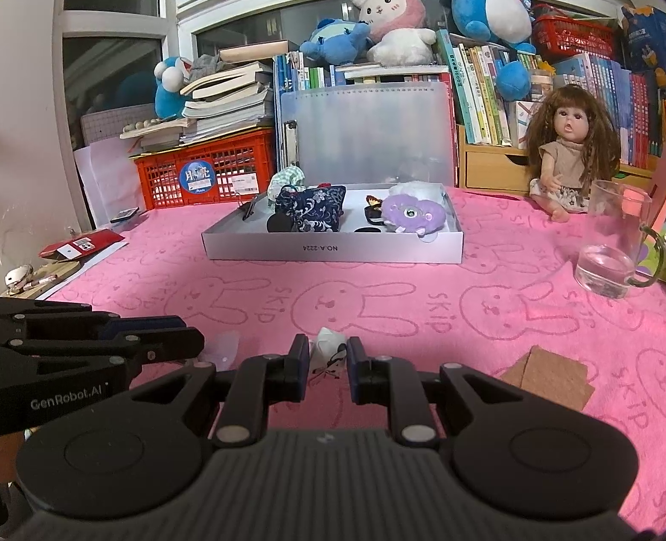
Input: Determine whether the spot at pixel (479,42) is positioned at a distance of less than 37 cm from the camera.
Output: No
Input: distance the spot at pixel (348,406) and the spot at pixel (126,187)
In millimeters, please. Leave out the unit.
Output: 768
